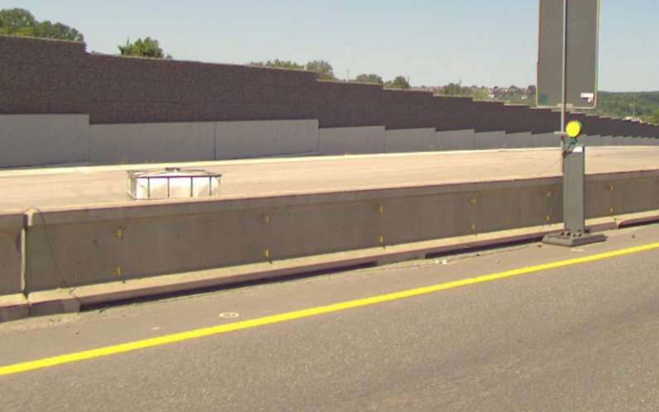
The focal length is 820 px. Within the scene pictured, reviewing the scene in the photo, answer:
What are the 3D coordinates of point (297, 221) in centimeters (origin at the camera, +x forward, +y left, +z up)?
(803, 31, -13)

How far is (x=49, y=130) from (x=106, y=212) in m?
28.7

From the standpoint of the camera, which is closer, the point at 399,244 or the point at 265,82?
the point at 399,244

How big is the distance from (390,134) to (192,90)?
77.5 feet

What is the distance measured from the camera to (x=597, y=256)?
9044mm

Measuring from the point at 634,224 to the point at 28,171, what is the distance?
21.1 m

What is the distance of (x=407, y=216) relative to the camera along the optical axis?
29.4ft

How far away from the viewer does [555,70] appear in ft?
50.0

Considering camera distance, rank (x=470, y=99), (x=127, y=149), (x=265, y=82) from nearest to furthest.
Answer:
(x=127, y=149) < (x=265, y=82) < (x=470, y=99)

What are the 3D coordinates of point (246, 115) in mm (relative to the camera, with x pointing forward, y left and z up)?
(45950, 4719, 4922)

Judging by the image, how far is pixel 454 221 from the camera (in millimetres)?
9473

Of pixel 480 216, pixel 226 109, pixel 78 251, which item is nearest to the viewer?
pixel 78 251

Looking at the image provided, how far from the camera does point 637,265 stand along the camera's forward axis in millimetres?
8650

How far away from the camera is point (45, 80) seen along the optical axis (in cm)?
3332

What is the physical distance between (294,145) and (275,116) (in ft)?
8.07

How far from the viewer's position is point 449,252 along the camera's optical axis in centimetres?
936

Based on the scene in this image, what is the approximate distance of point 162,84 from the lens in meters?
39.7

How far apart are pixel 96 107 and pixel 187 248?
30540 mm

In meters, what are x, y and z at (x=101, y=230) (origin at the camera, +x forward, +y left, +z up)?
(6.66, 1.85, -0.18)

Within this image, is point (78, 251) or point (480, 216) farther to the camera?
point (480, 216)

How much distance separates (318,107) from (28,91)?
2342 centimetres

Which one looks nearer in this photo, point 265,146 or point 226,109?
point 226,109

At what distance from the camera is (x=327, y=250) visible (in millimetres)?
8229
